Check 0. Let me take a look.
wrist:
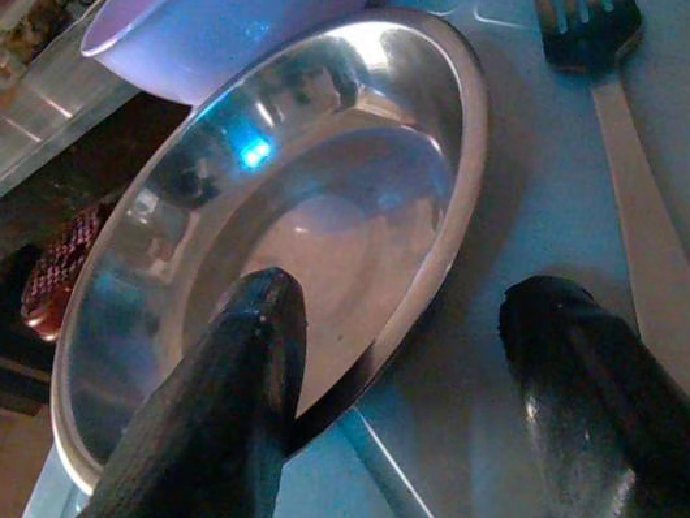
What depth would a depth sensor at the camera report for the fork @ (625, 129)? It's about 10.5 cm away.
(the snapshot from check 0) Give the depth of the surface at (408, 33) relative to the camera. Its depth is about 14.5 cm.
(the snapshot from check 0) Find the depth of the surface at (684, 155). The surface at (684, 155) sits about 9.6 cm away.
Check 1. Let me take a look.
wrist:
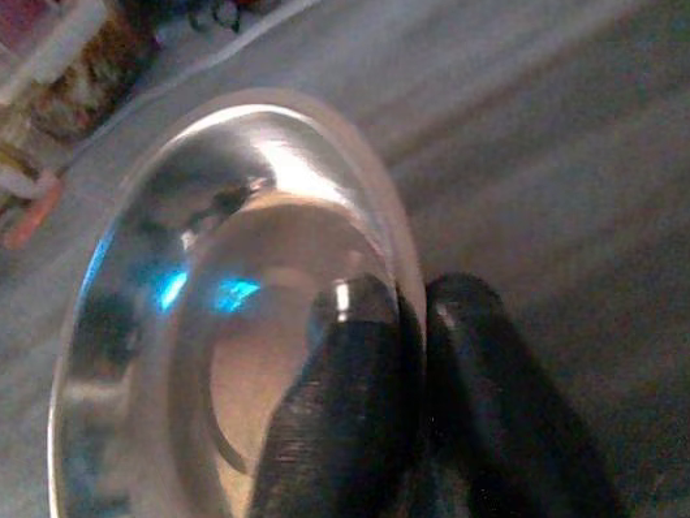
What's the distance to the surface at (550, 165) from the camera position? 12.6 cm from the camera.
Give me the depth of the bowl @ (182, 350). Estimated at 17.7 cm.
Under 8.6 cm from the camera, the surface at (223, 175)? no
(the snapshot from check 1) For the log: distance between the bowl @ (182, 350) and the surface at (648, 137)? roughly 14.8 cm
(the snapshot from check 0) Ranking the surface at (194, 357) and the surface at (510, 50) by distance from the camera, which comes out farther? the surface at (510, 50)
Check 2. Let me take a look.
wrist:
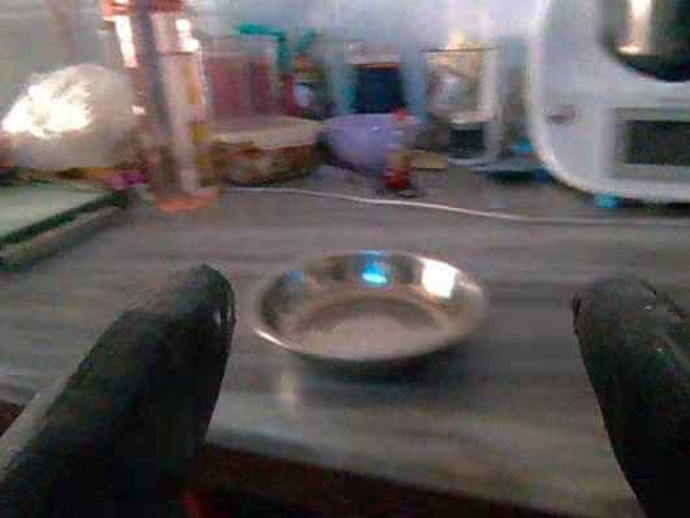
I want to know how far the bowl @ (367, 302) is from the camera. Its depth is about 36.5 cm.
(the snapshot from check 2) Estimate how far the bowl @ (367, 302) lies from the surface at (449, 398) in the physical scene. Straight line: 10.9 cm.
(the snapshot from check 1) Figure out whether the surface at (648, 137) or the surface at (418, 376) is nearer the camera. The surface at (418, 376) is nearer.
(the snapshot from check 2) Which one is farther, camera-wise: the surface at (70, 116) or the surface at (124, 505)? I'd go with the surface at (70, 116).
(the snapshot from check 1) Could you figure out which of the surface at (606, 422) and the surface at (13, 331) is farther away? That's the surface at (13, 331).
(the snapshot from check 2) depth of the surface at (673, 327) The camera is 7.4 cm from the surface at (673, 327).
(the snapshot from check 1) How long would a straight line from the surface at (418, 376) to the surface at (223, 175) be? Estimated: 11.1 cm.
